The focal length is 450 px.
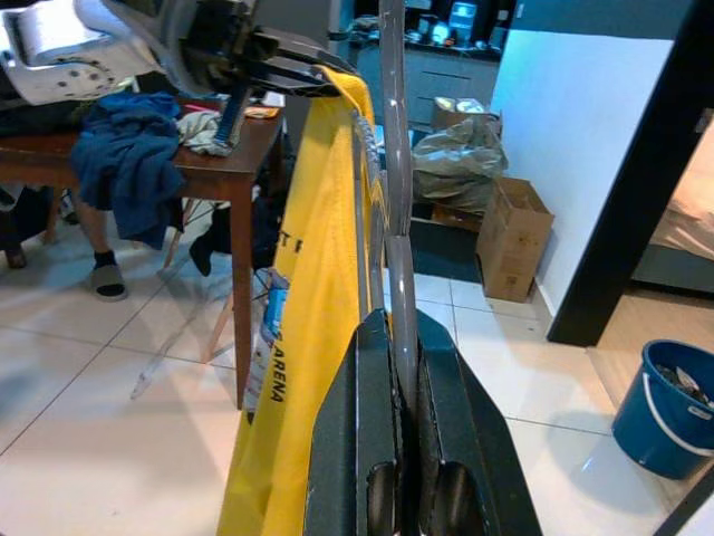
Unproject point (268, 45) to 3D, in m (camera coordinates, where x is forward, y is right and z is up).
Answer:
(0.257, -0.049, 0.125)

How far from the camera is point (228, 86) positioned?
0.937 feet

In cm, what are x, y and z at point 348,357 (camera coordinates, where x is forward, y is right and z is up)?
(8.1, -0.1, -1.7)

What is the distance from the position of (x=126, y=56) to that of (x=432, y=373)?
29.8cm

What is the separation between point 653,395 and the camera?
3.757 ft

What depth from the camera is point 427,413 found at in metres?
0.07

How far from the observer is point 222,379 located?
4.212ft

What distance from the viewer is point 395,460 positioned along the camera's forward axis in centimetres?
6.4

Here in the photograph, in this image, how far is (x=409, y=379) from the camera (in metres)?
0.08

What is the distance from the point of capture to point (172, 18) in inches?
9.36

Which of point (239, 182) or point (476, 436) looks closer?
point (476, 436)

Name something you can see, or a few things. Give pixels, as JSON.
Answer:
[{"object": "wooden table", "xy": [245, 142]}]

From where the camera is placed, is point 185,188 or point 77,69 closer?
point 77,69

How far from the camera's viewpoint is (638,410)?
1186 mm

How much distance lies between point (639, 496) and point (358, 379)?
53.79 inches

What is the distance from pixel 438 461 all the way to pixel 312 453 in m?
0.02

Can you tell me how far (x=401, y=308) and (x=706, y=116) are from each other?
4.841 feet

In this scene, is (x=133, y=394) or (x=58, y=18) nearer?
(x=58, y=18)
